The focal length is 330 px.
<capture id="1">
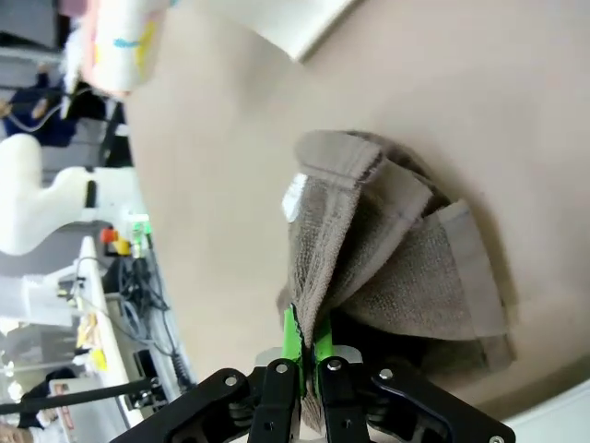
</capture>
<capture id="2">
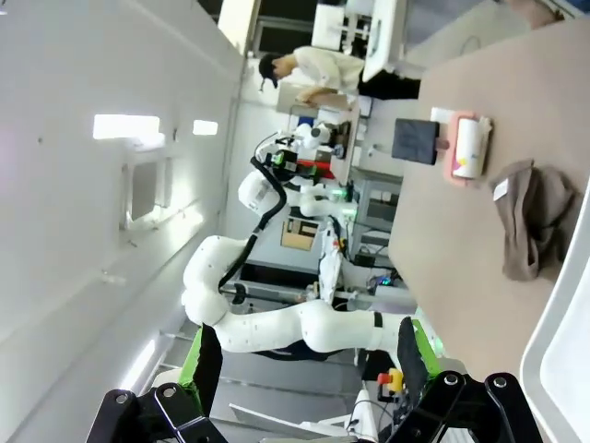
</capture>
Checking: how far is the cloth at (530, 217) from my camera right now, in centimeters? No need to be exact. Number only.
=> 35
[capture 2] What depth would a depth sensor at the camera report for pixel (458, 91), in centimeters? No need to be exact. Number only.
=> 65
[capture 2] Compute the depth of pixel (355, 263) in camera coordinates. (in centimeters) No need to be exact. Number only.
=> 238
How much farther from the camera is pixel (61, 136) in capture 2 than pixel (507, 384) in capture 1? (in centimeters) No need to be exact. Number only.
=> 146
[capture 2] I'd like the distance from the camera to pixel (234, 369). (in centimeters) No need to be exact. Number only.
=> 347
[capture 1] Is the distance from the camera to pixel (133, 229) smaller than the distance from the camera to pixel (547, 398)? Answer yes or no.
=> no
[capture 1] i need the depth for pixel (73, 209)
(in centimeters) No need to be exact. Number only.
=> 55
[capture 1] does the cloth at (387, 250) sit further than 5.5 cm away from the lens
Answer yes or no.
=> yes
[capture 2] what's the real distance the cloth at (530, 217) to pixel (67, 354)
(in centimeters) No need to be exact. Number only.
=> 248
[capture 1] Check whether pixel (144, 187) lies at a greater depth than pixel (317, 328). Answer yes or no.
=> yes
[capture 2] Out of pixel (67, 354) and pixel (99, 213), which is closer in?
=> pixel (67, 354)
